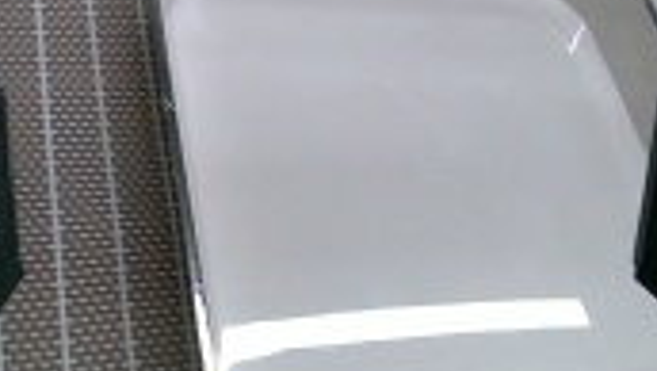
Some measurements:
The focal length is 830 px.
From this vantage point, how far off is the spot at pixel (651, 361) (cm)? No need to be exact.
22 cm

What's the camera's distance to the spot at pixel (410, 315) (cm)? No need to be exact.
20 cm

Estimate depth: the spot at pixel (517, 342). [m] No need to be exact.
0.20 m

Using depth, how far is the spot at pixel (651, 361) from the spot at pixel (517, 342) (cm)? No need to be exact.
4 cm

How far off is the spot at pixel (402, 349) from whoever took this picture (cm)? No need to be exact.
19 cm

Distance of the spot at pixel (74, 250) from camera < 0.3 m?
yep

